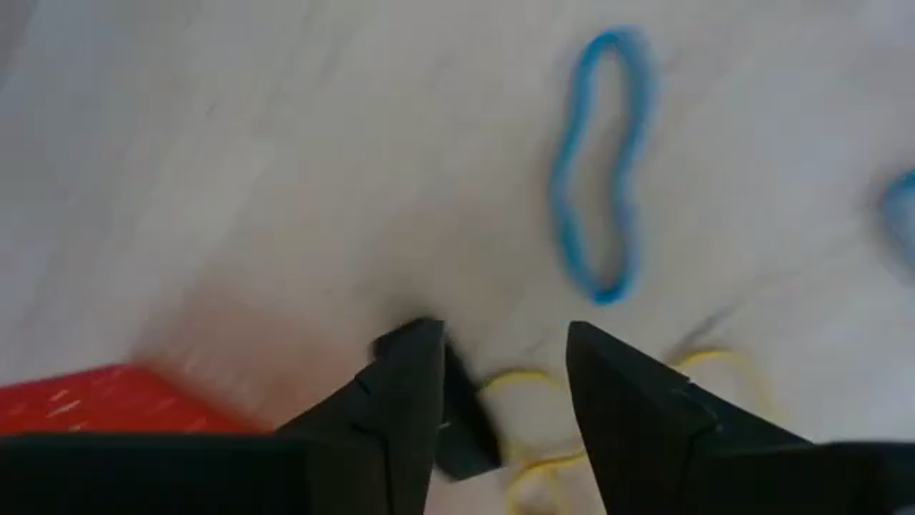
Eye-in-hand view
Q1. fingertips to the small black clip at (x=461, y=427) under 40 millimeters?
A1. Nope

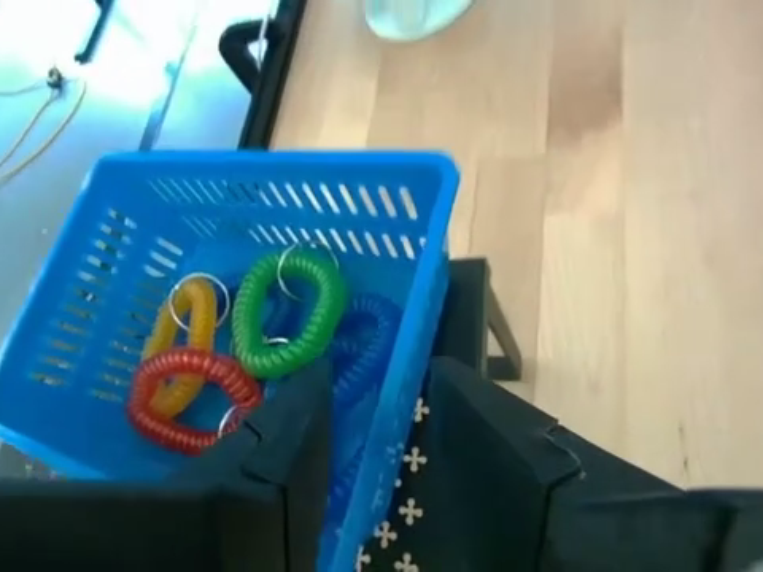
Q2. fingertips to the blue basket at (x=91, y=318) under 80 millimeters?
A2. Nope

